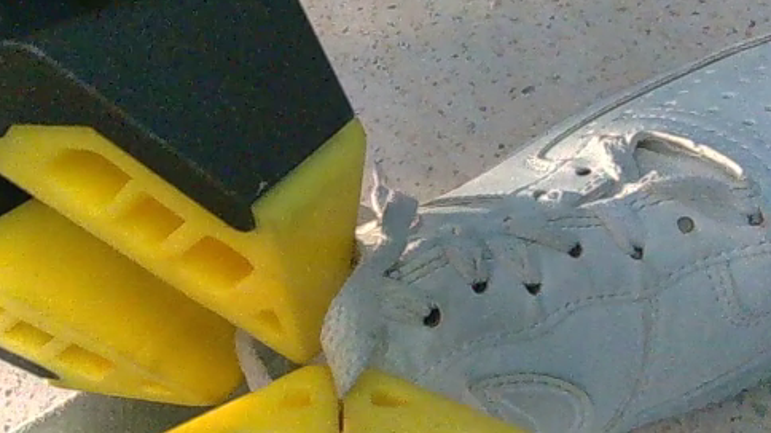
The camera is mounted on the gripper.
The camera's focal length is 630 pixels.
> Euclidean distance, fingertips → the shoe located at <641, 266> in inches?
around 3.2 inches
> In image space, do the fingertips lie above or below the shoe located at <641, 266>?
below
